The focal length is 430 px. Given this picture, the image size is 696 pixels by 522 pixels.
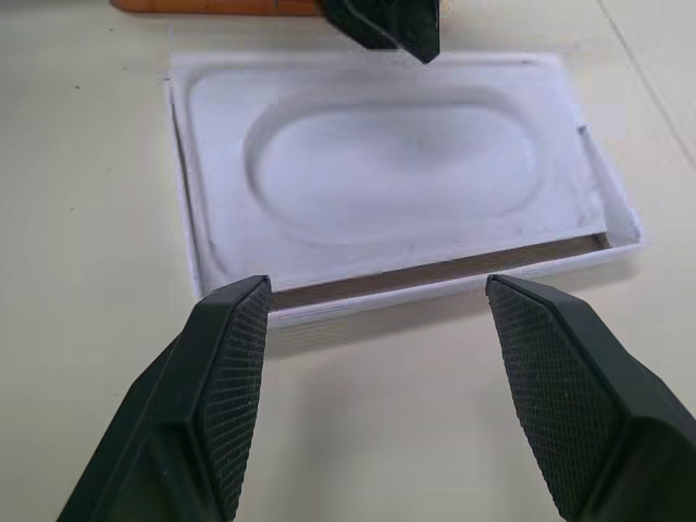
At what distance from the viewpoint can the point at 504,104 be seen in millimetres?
212

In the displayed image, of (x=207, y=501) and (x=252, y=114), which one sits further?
(x=252, y=114)

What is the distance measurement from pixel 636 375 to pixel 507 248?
11.8 centimetres

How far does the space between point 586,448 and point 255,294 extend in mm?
62

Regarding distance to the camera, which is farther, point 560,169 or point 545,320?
point 560,169

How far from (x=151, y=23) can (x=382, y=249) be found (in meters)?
0.145

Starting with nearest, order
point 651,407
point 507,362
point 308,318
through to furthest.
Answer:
1. point 651,407
2. point 507,362
3. point 308,318

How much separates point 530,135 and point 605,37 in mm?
126

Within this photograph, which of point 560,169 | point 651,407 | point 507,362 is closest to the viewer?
point 651,407

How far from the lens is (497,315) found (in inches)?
3.88

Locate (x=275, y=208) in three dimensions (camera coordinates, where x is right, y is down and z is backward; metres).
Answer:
(-0.024, -0.019, -0.157)

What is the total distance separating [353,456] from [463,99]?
16.7 cm

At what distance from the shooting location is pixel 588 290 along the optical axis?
0.177 m

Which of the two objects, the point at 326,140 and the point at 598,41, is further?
the point at 598,41

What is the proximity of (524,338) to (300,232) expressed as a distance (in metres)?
0.092

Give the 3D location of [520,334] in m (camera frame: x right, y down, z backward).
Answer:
(0.035, 0.015, -0.085)

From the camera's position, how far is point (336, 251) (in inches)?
6.16

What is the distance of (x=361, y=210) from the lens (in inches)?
6.56

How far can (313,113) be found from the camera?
17.7 cm

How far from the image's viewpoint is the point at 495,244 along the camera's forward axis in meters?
0.174

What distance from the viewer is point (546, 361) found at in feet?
0.241

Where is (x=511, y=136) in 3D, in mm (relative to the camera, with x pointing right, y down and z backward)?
(80, -59, -203)

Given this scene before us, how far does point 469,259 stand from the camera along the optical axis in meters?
0.168
